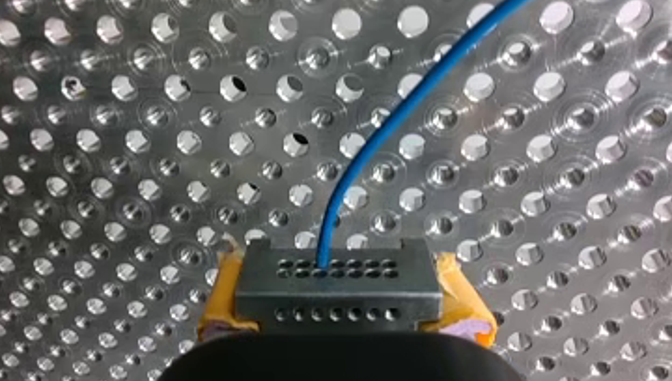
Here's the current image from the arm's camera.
How far does pixel (189, 137) lie from the point of view of this shot?
(a) 33.1cm (b) 20.1cm
Answer: (b)
Q: distance between pixel (372, 70) and pixel (476, 101)?
(a) 5.2cm (b) 2.2cm (c) 3.4cm
Answer: (c)
How far does pixel (185, 64) lie from the point of view of this shot?
(a) 18.8cm (b) 9.9cm
Answer: (a)
